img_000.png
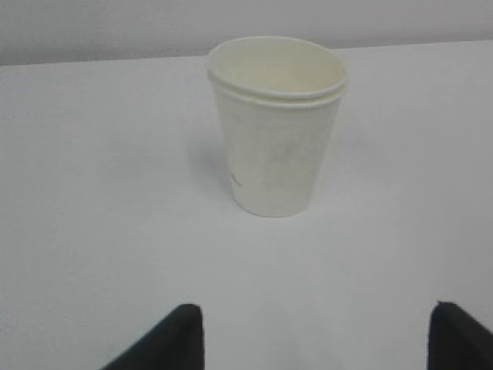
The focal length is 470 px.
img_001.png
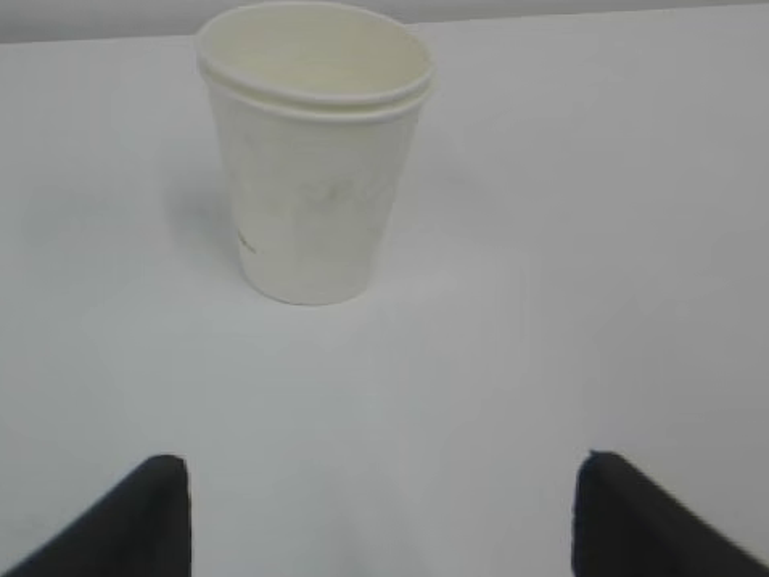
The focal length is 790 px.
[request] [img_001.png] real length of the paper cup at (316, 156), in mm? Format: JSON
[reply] {"value_mm": 105}
